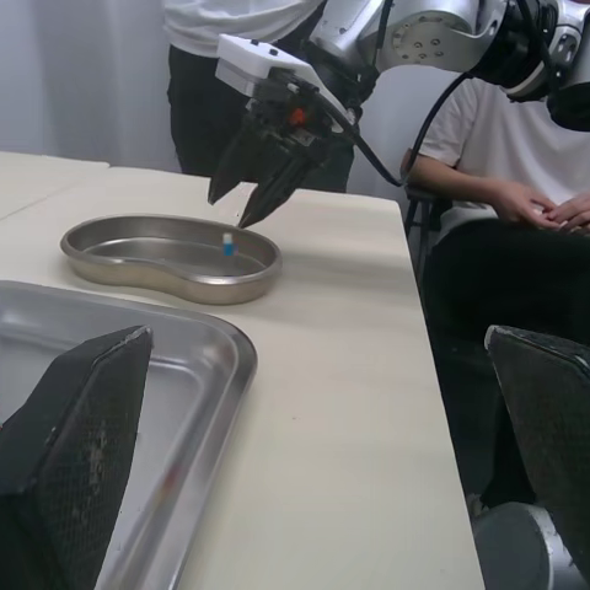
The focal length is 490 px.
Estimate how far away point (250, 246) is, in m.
0.413
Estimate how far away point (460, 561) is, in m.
0.191
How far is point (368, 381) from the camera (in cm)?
28.9
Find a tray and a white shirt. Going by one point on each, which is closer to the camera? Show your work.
Tray: at (177, 255), depth ≈ 41.7 cm
White shirt: at (197, 23), depth ≈ 83.4 cm
Depths: 41.7 < 83.4
Answer: tray
